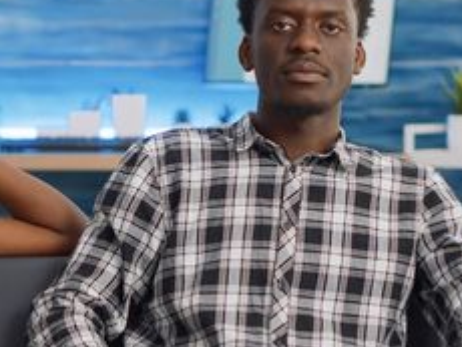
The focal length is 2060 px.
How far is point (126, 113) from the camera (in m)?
5.87
